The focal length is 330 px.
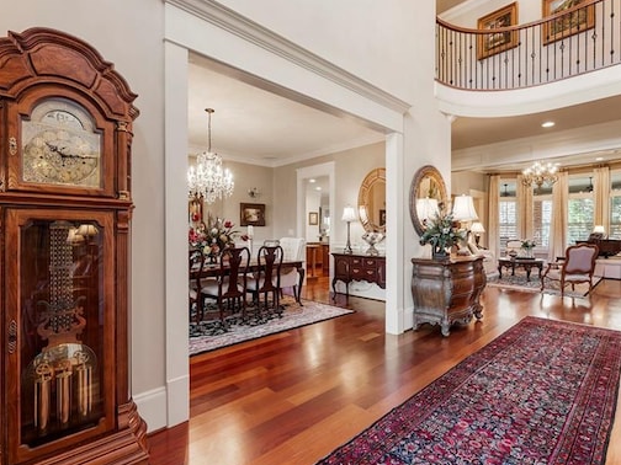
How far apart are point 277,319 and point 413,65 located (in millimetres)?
3593

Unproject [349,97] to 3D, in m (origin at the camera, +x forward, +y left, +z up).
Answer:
(3.16, -0.38, 1.29)

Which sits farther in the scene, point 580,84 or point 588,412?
point 580,84

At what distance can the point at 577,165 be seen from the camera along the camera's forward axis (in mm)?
9115

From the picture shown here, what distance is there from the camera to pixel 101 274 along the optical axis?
1592 mm

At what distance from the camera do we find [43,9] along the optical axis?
165 centimetres

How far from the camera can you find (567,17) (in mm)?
5454

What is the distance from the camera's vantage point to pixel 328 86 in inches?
116

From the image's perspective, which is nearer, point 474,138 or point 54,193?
point 54,193

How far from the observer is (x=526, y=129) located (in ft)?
18.0

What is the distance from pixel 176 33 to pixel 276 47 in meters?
0.74

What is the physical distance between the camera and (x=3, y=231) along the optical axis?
4.34ft

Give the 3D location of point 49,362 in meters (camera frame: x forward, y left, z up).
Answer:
(1.48, 1.09, -0.55)

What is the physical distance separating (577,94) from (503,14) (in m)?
3.19

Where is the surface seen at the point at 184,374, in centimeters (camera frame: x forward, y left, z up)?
(209, 76, -87)

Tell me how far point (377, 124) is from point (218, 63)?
1.84 meters

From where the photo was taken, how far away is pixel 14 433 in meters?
1.36

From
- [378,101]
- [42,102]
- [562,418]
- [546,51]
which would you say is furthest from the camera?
[546,51]

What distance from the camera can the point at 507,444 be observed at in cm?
174

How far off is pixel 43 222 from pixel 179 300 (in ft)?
2.69

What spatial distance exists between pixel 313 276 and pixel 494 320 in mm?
4911

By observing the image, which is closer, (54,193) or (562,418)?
(54,193)

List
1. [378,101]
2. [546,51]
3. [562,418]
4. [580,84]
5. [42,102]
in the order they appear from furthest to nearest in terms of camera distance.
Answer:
[546,51] > [580,84] > [378,101] > [562,418] > [42,102]
